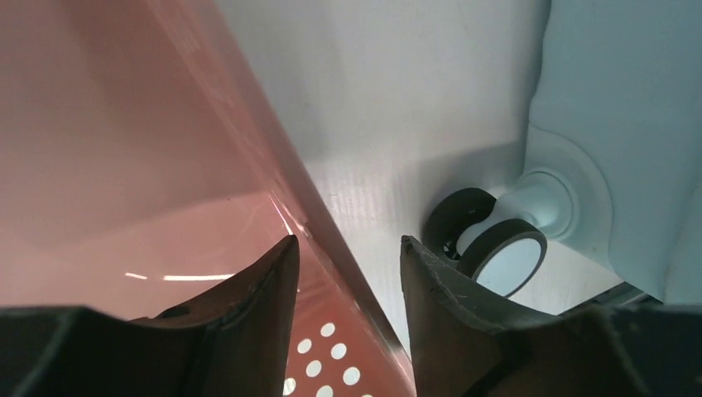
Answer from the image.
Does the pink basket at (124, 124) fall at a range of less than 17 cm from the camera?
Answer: Yep
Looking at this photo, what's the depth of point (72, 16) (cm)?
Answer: 12.1
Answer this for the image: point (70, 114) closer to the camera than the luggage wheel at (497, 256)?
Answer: Yep
